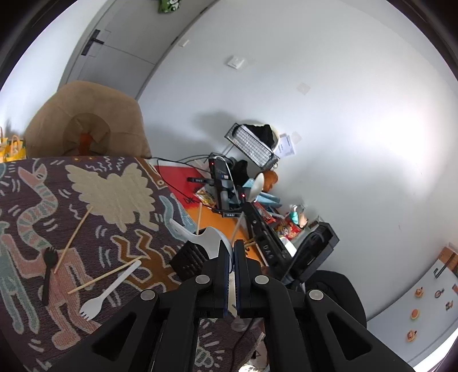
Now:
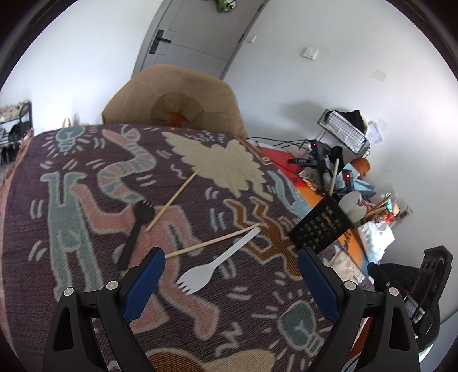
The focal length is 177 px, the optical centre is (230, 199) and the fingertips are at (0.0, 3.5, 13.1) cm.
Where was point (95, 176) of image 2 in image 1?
[15, 224]
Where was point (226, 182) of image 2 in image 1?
[115, 217]
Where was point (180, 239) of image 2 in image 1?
[77, 278]
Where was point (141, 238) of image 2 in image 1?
[52, 279]
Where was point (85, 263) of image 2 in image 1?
[24, 302]
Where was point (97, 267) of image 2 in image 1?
[31, 305]
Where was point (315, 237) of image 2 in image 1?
[197, 263]
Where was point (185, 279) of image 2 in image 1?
[84, 309]
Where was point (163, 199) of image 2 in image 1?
[63, 242]
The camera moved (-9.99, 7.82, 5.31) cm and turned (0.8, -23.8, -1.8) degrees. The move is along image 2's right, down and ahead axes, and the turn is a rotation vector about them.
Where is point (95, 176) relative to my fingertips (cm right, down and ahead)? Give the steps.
In image 1: (15, 224)
Lens distortion: too large to triangulate
Estimated depth ~ 23.0 cm
Right of the camera ~ -22.6 cm
Down from the camera ~ -3.8 cm
Offset = (right, down, depth) - fingertips = (-22.6, -3.8, 23.0) - (0.0, 3.5, 13.1) = (-22.6, -7.3, 9.9) cm
Between the fingers? no
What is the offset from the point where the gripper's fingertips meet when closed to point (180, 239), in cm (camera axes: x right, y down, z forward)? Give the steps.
In image 1: (77, 278)
Lens distortion: too large to triangulate
Estimated depth ~ 23.2 cm
Right of the camera ~ -6.9 cm
Down from the camera ~ 5.6 cm
Offset = (right, down, depth) - fingertips = (-6.9, 5.6, 23.2) - (0.0, 3.5, 13.1) = (-6.9, 2.1, 10.1) cm
Between the fingers? no
